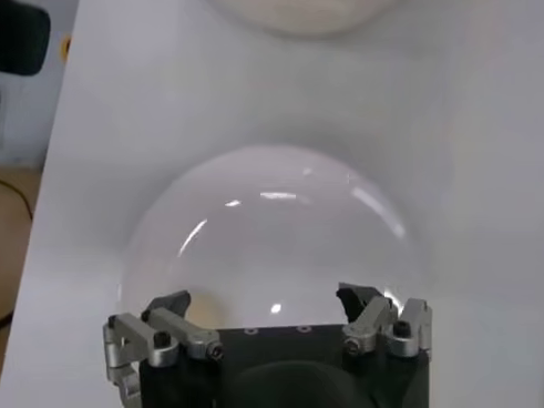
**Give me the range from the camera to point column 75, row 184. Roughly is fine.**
approximately 365 millimeters

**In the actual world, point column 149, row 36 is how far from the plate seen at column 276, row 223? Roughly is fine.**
approximately 245 millimeters

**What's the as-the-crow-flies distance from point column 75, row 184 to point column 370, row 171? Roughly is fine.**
approximately 322 millimeters

